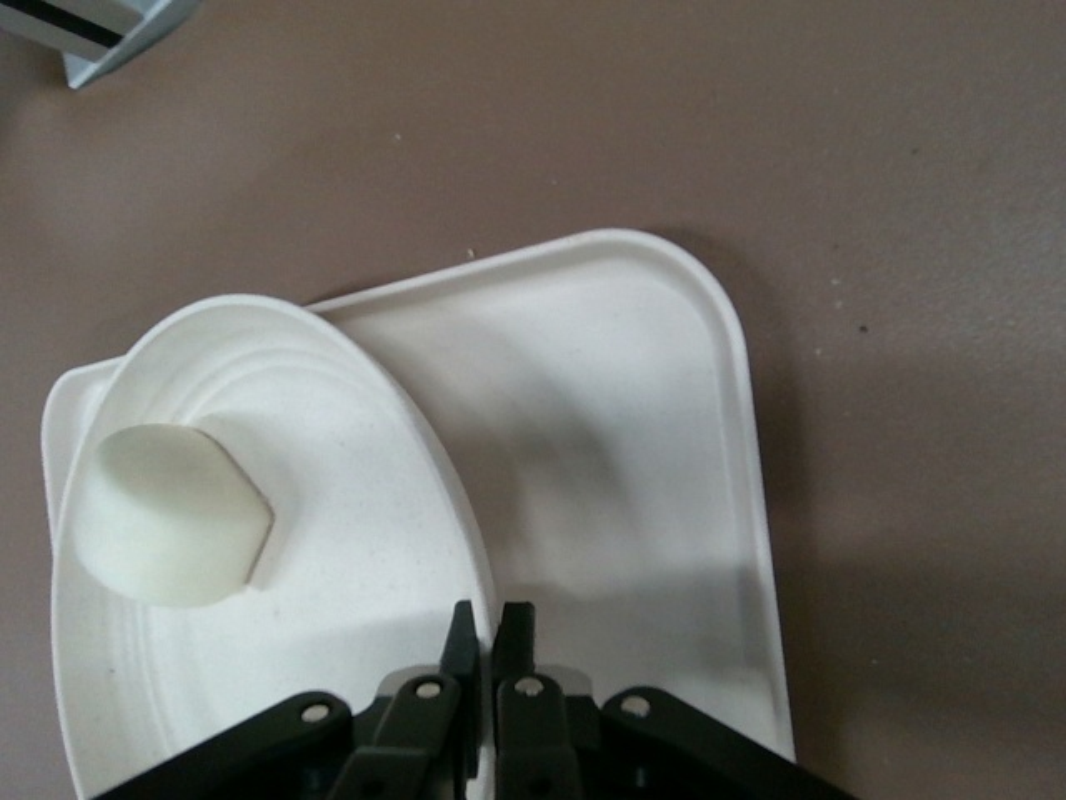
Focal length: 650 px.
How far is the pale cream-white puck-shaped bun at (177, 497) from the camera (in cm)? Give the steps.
Physical size ≈ 5.5 cm
Opposite edges: (158, 604), (190, 427)
Size in the image = √((190 − 158)² + (604 − 427)²) = 180 px
Distance = focal length × physical size / size in the image = 650 × 5.5 / 180 = 19.9 cm
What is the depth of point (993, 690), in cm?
13.6
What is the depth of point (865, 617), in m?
0.147
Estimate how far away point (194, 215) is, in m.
0.252
